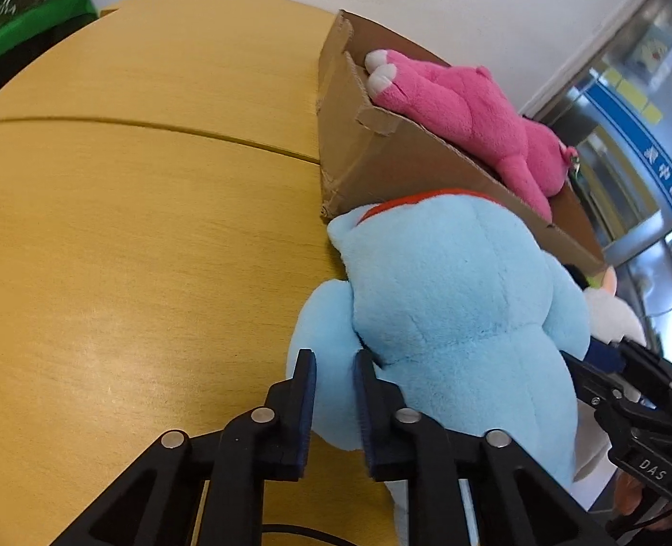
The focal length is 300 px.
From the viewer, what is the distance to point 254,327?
0.455 ft

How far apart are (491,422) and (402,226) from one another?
0.293 feet

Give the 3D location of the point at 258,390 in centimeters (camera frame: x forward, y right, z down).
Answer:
(12.6, -3.6, 5.4)

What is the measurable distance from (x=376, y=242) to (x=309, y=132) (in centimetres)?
15.0

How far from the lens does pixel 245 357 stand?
5.13 inches

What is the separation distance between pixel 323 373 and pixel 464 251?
0.075 metres

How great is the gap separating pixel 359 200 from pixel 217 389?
0.132 meters

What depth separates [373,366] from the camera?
106 millimetres

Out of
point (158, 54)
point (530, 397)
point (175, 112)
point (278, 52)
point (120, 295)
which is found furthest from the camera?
point (278, 52)

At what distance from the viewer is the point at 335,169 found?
0.179 meters

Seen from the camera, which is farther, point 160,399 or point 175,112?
point 175,112

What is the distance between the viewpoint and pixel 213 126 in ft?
0.613

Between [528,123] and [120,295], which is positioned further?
[528,123]

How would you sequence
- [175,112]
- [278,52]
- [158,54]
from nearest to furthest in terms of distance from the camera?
[175,112] < [158,54] < [278,52]

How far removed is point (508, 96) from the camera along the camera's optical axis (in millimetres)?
822

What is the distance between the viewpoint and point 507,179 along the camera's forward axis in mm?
348

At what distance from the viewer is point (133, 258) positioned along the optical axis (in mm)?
124

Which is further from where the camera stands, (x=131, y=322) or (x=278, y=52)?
(x=278, y=52)

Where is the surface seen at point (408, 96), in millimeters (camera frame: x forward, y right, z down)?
(285, 82, -200)

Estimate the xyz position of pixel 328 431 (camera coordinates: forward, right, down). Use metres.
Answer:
(0.111, -0.003, 0.066)

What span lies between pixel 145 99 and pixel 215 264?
166 mm

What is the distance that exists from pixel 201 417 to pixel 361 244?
0.107 meters

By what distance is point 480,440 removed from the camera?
7.0 cm
